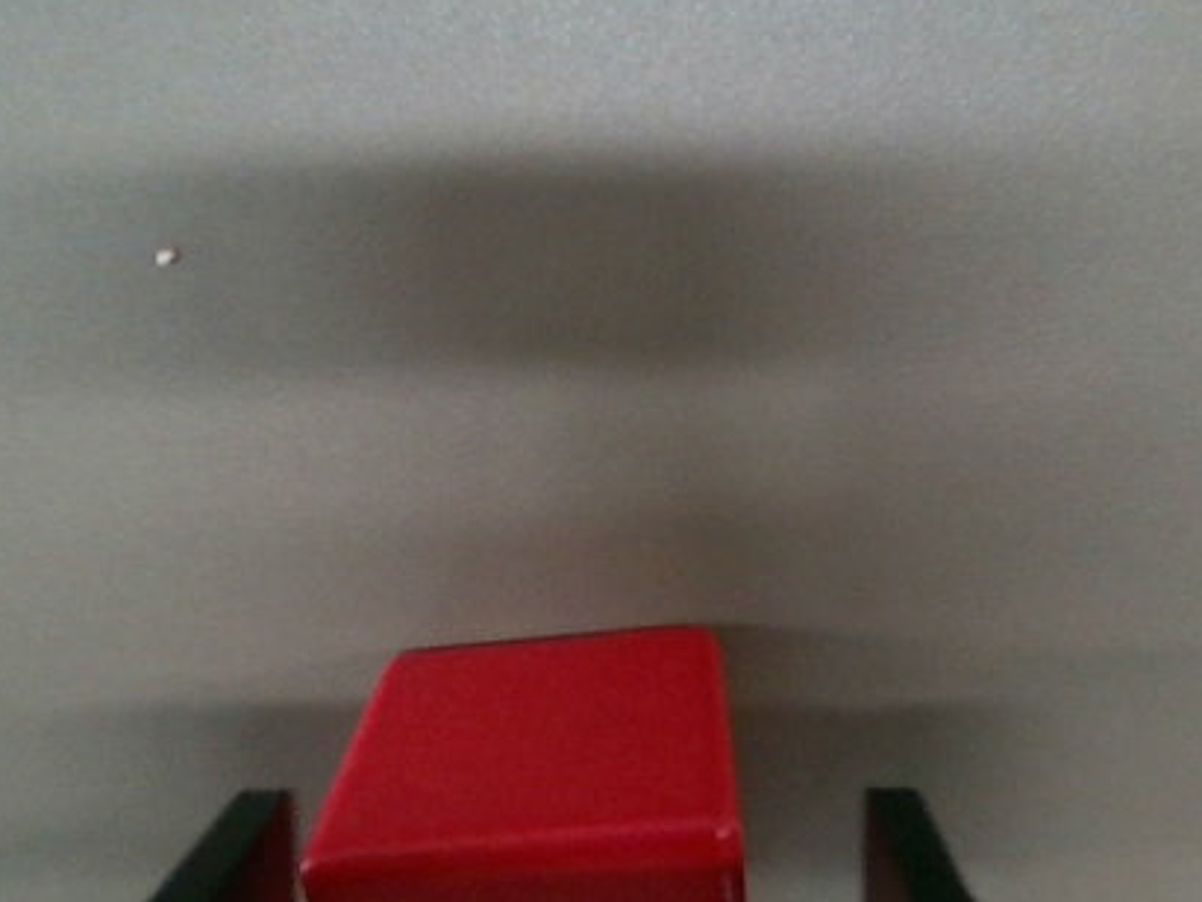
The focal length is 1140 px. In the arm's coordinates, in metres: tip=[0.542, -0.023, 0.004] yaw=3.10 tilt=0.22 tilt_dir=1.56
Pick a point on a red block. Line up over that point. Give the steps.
Red block: pixel (536, 856)
Going straight down, the gripper lands at: (578, 830)
Error right in the picture ~ -0.002 m
Error up in the picture ~ 0.022 m, after correcting for the viewing angle (in raw pixels, the point is below the landing spot)
Picture right, in the arm's axes = (cos(yaw), sin(yaw)) = (cos(3.10), sin(3.10)) = (-0.999, 0.042)
Picture up, in the arm's axes = (-sin(yaw), cos(yaw)) = (-0.042, -0.999)
Move = error right * picture right + error up * picture up = -0.002 * (-0.999, 0.042) + 0.022 * (-0.042, -0.999) = (0.001, -0.022) m
New position = tip + move = (0.542, -0.023) + (0.001, -0.022) = (0.543, -0.045) m
Distance to move = sqrt(0.001**2 + (-0.022)**2) = 0.022 m
Lined up to begin with (within 0.02 m)? 0.022 >= 0.02, so no
